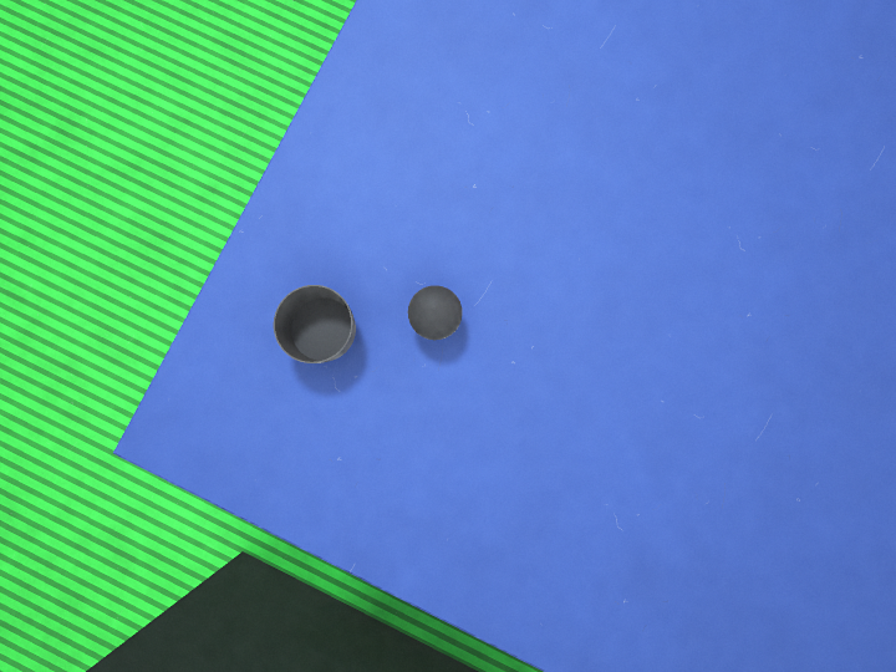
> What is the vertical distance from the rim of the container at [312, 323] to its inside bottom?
Approximately 3 cm.
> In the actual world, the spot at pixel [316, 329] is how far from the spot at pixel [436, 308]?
Approximately 11 cm.
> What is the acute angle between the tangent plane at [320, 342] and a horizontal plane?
Approximately 0°.
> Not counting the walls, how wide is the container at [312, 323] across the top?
Approximately 6 cm.
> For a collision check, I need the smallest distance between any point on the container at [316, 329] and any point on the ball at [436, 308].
Approximately 4 cm.
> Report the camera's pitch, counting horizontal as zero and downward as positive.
Approximately 84°.
